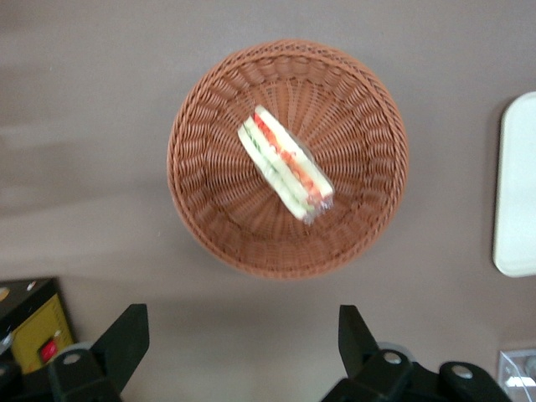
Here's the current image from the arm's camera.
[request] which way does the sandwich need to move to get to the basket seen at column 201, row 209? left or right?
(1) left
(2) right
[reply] 1
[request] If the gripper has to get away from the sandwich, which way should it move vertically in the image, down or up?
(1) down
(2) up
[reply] 1
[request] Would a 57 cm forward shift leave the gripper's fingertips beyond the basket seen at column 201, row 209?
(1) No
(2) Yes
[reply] 2
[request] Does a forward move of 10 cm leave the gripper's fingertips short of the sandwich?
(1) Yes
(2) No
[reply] 1
